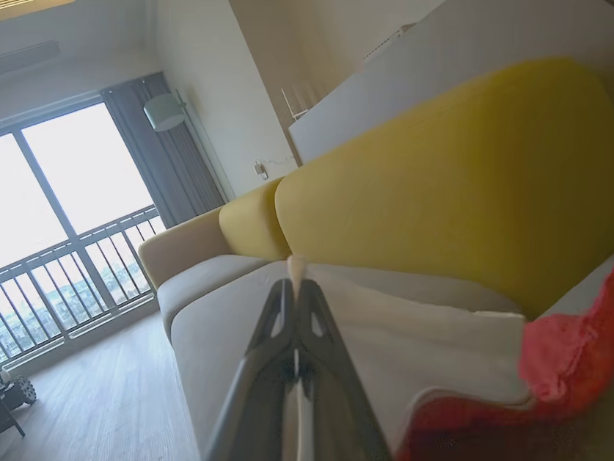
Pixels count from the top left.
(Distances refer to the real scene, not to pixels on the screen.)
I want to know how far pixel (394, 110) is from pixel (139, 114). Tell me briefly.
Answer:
Roughly 2.98 meters.
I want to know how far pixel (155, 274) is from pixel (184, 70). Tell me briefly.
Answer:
Roughly 1.59 meters.
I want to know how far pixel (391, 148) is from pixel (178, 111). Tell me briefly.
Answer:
Roughly 2.66 meters.
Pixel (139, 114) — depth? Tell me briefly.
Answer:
It's 3.39 meters away.
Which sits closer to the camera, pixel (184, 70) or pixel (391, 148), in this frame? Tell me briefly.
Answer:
Looks like pixel (391, 148).
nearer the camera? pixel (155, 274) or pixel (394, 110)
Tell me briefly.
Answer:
Pixel (394, 110) is in front.
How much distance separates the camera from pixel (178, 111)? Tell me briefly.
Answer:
Depth: 3.01 meters.
